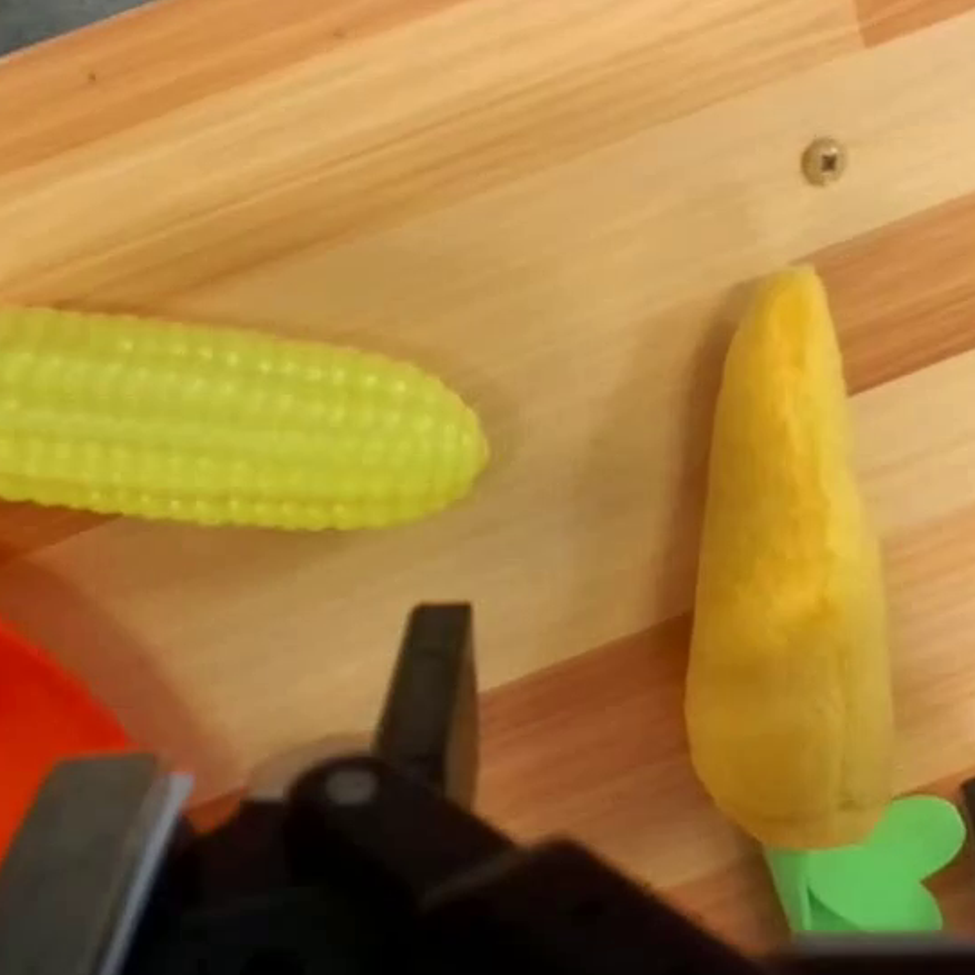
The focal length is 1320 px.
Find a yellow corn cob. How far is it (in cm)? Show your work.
Location: (65, 410)
Endpoints: (175, 520), (195, 325)
Size in pixels = √((195 - 175)² + (520 - 325)²) = 196 px
Actual size ≈ 3.1 cm
Depth = focal length × actual size / size in pixels = 1320 × 3.1 / 196 = 20.9 cm
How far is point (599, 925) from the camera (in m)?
0.087
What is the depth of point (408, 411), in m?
0.215
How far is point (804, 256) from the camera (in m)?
0.241
